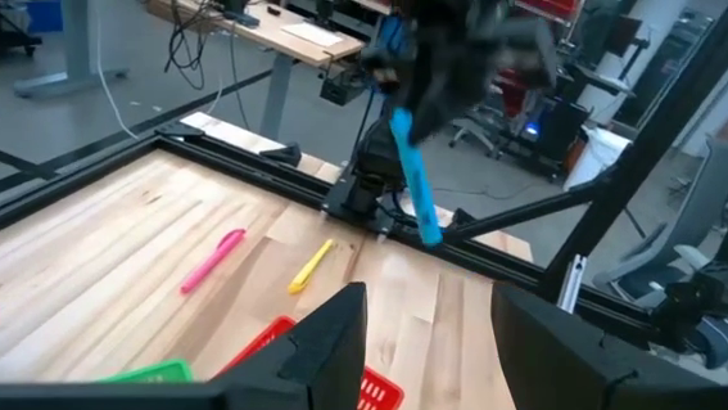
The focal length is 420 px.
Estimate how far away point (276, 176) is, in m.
0.753
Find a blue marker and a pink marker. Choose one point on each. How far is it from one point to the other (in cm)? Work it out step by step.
Blue marker: pixel (412, 165), depth ≈ 34.1 cm
Pink marker: pixel (233, 238), depth ≈ 58.1 cm
Difference across the image ≈ 25.0 cm
Depth difference = 58.1 − 34.1 = 24.0 cm
Total distance = √(difference across the image² + depth difference²) = √(25.0² + 24.0²) = 34.7 cm
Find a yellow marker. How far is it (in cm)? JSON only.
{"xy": [302, 279], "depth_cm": 56.8}
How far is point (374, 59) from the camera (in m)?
0.379
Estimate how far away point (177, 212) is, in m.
0.599
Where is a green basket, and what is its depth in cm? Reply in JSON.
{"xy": [173, 370], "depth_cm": 35.8}
